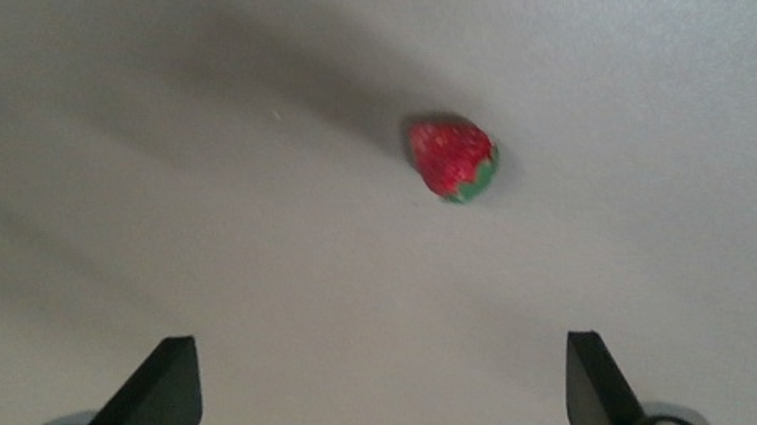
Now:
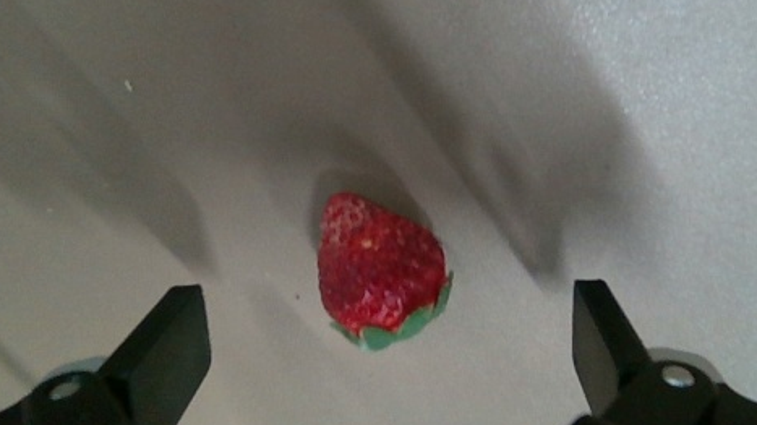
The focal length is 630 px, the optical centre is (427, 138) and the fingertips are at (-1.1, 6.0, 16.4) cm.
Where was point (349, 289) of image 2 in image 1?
[438, 169]
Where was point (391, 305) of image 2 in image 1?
[464, 166]
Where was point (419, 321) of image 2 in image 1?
[485, 171]
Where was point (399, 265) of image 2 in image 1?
[462, 146]
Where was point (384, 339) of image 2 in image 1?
[469, 188]
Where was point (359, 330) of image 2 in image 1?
[454, 183]
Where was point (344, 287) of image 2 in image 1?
[435, 170]
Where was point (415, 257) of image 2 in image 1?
[470, 139]
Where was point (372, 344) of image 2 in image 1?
[464, 189]
